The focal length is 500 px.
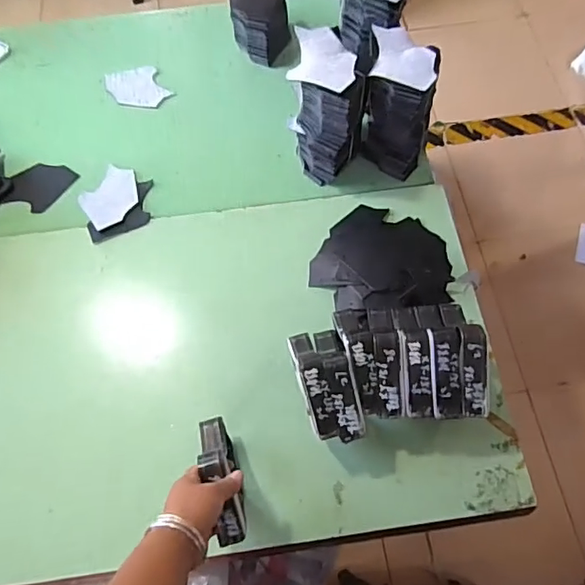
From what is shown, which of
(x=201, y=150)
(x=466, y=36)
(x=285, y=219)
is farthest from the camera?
(x=466, y=36)

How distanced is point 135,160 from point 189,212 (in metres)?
0.15

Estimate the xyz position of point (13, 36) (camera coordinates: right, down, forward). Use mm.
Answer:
(-585, -538, 1074)

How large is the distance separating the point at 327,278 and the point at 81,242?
412 millimetres

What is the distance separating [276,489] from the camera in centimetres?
67.9

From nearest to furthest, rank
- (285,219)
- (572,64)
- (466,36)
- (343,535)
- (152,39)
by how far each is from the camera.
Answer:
(343,535) < (285,219) < (152,39) < (572,64) < (466,36)

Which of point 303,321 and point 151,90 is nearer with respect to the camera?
point 303,321

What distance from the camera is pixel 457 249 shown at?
809mm

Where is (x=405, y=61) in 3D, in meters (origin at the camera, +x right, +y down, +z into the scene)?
(0.165, -0.337, 0.728)

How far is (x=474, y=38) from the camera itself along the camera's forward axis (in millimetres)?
2041

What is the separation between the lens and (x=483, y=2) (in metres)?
2.01

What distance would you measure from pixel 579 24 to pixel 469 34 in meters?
0.41

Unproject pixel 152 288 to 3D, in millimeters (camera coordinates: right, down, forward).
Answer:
(-224, -6, 814)

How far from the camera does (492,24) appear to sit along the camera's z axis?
200.2cm

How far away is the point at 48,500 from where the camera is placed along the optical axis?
68.5 centimetres

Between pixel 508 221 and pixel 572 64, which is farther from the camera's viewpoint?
pixel 572 64

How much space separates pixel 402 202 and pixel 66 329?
58.0cm

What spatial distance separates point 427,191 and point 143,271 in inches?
19.54

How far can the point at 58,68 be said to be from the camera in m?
1.02

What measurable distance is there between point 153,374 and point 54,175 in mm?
433

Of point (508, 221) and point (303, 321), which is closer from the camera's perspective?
point (303, 321)

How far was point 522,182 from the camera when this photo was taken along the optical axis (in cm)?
165.8

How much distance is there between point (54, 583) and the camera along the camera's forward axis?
666 mm
